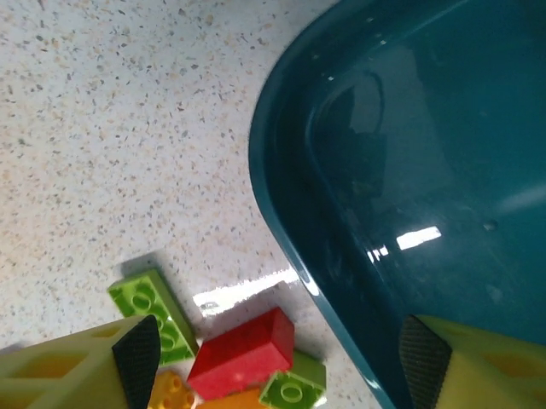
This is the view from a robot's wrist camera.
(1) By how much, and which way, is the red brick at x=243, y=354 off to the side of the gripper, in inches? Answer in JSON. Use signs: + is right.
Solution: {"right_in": -0.7}
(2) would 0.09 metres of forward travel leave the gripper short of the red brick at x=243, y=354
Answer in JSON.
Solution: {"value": false}
